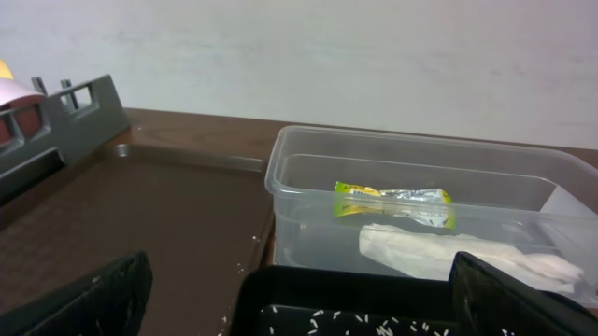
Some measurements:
(1) Specify the displacement of the fingertips to the black tray at column 355, row 284, resolved along the gripper's left-right, up-down and forward-back axes. (Unit: centimeters) Format: JSON Positive means left and down and forward.
Solution: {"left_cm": -4.9, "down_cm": 12.6, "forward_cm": 12.0}
(2) How far past the fingertips, in the pointing direction, is the dark brown serving tray at column 150, row 205 in centimeters? Format: JSON
Solution: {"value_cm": 24.5}
(3) Say whether the dark brown serving tray at column 150, row 205 is left of the gripper. Format: JSON
Solution: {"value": true}
